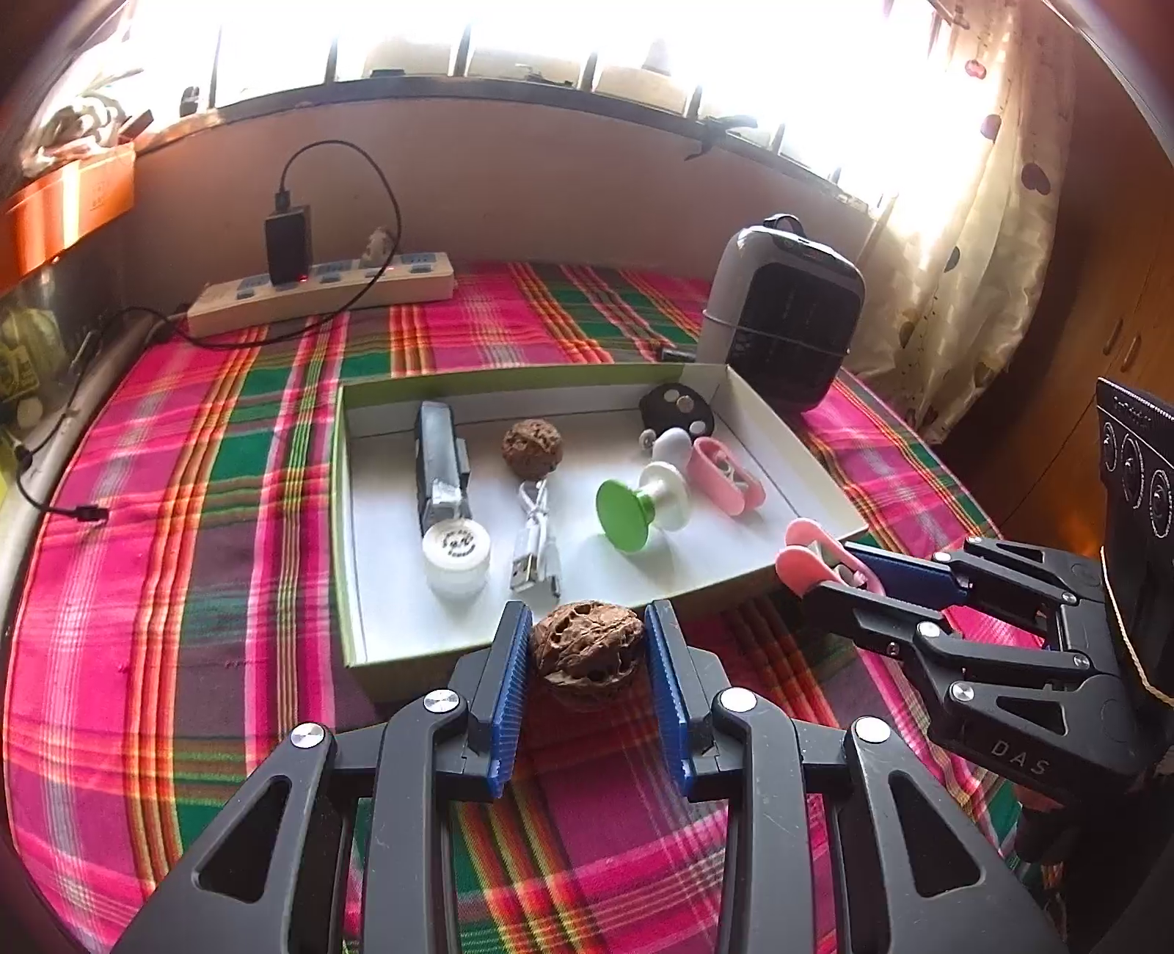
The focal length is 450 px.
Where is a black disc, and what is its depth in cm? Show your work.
Position in the image: (676, 411)
Edge pixels: (638, 407), (713, 412)
Apparent size = sqrt((713 - 638)^2 + (412 - 407)^2) = 75 px
Physical size ≈ 4.5 cm
Depth = focal length * physical size / apparent size = 450 * 4.5 / 75 = 27.0 cm
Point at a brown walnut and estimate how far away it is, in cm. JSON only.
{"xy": [587, 652], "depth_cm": 10.1}
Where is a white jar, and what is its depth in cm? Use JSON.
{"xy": [457, 553], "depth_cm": 16.3}
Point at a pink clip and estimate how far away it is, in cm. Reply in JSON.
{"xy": [807, 553], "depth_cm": 14.1}
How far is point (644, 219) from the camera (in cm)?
47.7
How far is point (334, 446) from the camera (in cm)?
16.6
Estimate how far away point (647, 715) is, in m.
0.15
